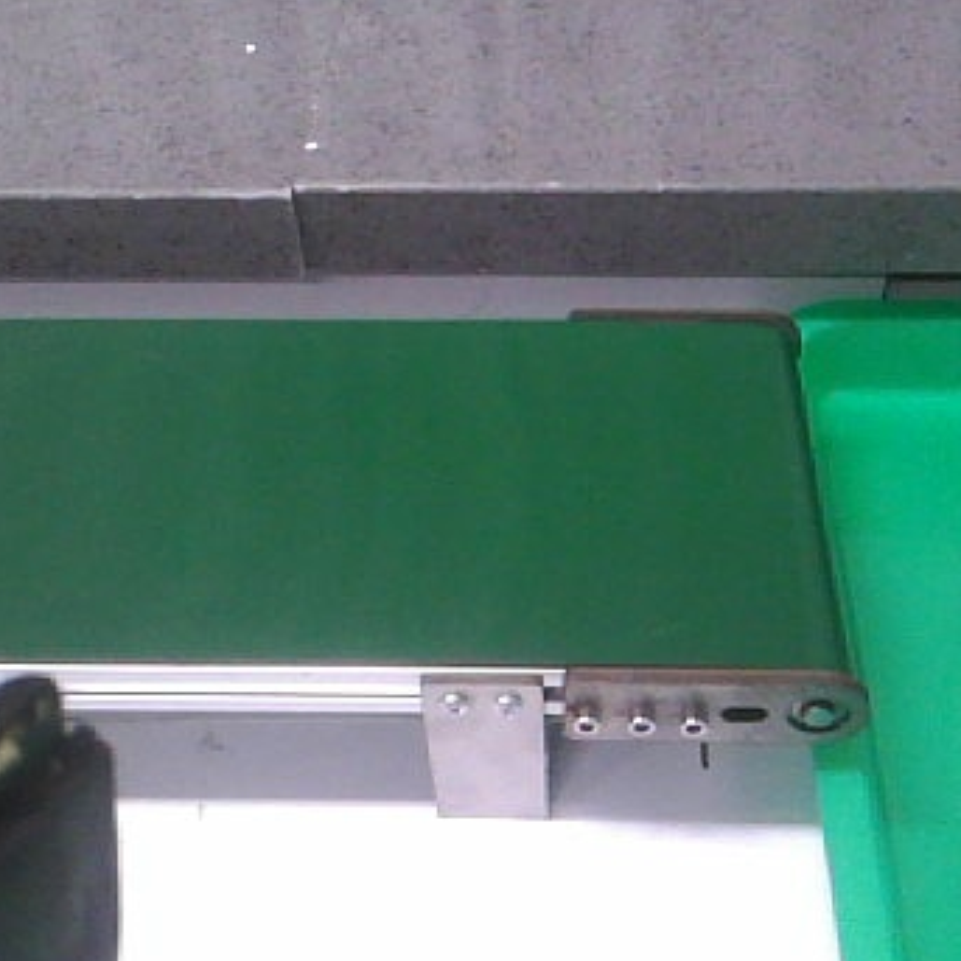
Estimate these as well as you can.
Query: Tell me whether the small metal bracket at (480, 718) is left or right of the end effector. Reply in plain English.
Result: With respect to the fingers, the small metal bracket at (480, 718) is located on the left.
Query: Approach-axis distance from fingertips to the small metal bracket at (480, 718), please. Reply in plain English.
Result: The gripper's remaining advance to be level with the small metal bracket at (480, 718) is 0.228 m.
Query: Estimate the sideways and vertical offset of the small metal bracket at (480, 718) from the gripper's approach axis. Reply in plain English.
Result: Aligning the claw with the small metal bracket at (480, 718) in the tool frame takes 0.013 m left and 0.150 m down.
